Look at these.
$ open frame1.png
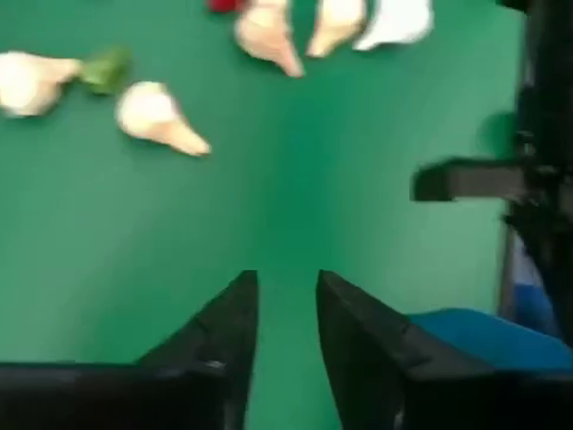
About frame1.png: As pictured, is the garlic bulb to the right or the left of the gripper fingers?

right

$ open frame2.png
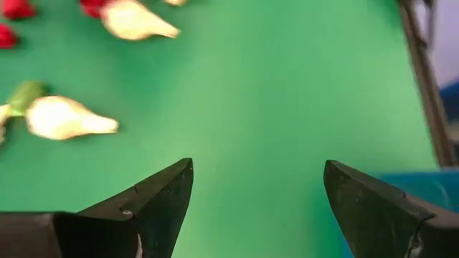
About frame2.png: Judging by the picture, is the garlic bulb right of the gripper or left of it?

left

